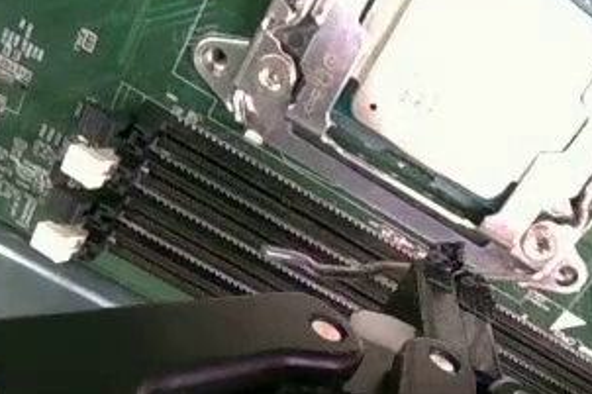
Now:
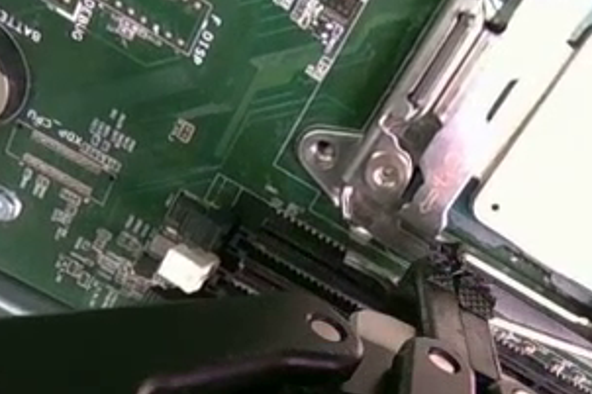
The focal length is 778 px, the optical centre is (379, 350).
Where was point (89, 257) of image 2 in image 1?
[7, 166]
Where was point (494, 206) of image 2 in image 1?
[372, 106]
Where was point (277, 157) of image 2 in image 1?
[175, 65]
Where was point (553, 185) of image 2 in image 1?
[425, 85]
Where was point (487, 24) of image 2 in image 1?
out of view
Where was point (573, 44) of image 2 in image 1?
out of view
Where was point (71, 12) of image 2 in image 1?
out of view
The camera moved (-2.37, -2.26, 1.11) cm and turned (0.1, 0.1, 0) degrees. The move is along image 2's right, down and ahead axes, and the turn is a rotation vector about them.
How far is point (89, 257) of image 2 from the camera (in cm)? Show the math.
In image 1: (7, 166)
Lens distortion: small
Corrected for the turn = (7, 166) rotated by (-0.1, -0.1, 0) degrees = (5, 167)
Parallax in y = 167 - 257 = -90 px
Pixels from centre = 167 - 350 = -183 px
Depth = (focal length * move down - pixels from centre * move ahead) / parallax = (778 * (-2.26) - (-183) * 1.11) / (-90) = (-1758.28 - (-203.13)) / (-90) = -1555.15 / (-90) = 17.3 cm
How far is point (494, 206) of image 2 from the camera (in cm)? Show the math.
In image 1: (372, 106)
Lens distortion: small
Corrected for the turn = (372, 106) rotated by (-0.1, -0.1, 0) degrees = (371, 107)
Parallax in x = 371 - 494 = -123 px
Pixels from centre = 371 - 379 = -8 px
Depth = (focal length * move right - pixels from centre * move ahead) / parallax = (778 * (-2.37) - (-8) * 1.11) / (-123) = (-1843.86 - (-8.88)) / (-123) = -1834.98 / (-123) = 14.9 cm
